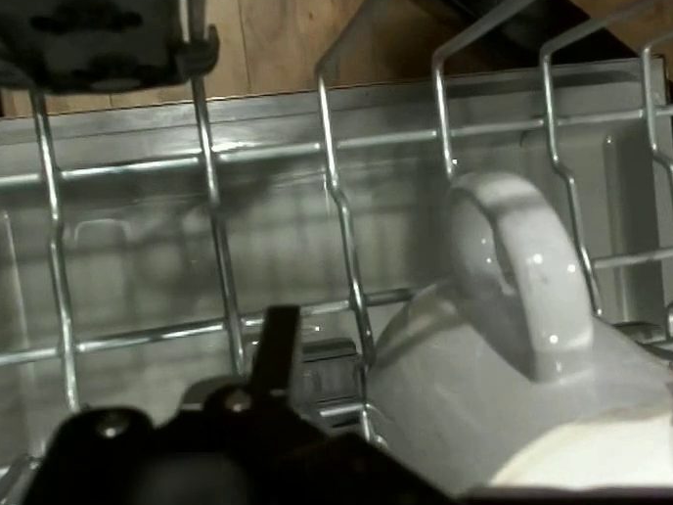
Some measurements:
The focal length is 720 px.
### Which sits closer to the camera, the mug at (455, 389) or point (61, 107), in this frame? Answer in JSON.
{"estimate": "mug at (455, 389)"}

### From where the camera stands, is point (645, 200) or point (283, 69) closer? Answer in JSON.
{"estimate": "point (645, 200)"}

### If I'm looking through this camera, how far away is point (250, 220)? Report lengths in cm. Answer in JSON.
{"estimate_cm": 67.3}

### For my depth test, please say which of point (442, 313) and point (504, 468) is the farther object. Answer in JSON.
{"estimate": "point (442, 313)"}

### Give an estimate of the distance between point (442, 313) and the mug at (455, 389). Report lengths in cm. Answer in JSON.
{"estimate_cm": 3.1}

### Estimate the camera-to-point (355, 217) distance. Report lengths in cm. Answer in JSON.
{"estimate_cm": 67.3}

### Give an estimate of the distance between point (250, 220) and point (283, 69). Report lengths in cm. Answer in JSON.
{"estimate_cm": 22.5}

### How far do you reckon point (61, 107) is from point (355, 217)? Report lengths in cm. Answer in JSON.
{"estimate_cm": 33.6}

